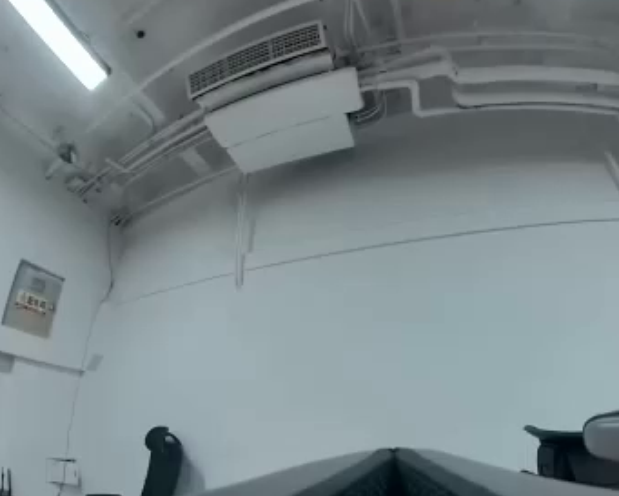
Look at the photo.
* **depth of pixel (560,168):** 144.6 centimetres
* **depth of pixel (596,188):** 124.9 centimetres
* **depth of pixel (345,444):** 112.5 centimetres
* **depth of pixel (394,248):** 160.1 centimetres
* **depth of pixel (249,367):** 159.8 centimetres
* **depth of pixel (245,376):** 157.7 centimetres
